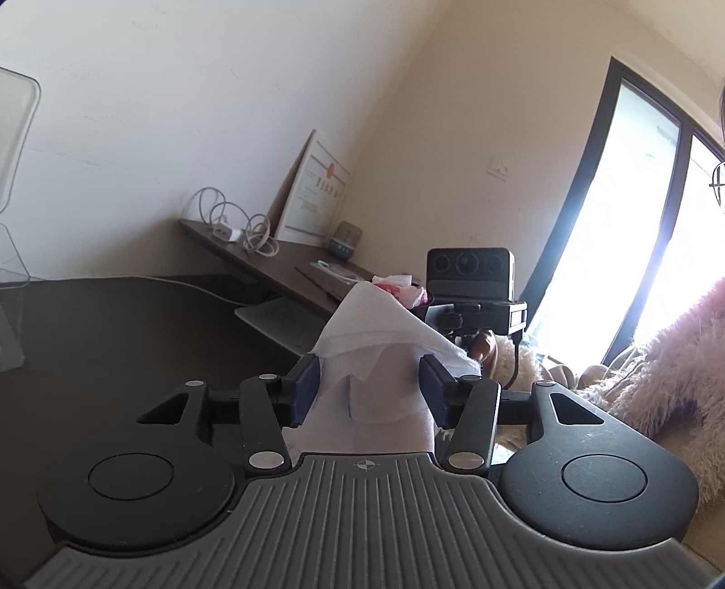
Prompt: Is it point (316, 369) or point (600, 343) that's farther from the camera?
Response: Point (600, 343)

Prompt: Is it point (317, 286) or point (501, 119) that's farther from the camera?
Response: Point (501, 119)

Prompt: Is it point (508, 406) or point (613, 241) that's farther from the camera?
Response: Point (613, 241)

Prompt: Depth reading at point (616, 204)? Roughly is fine.
Response: 1.2 m

Prompt: How much distance lies between point (600, 343) and point (317, 286), point to point? Roughly is fine.
Response: 1.3 m

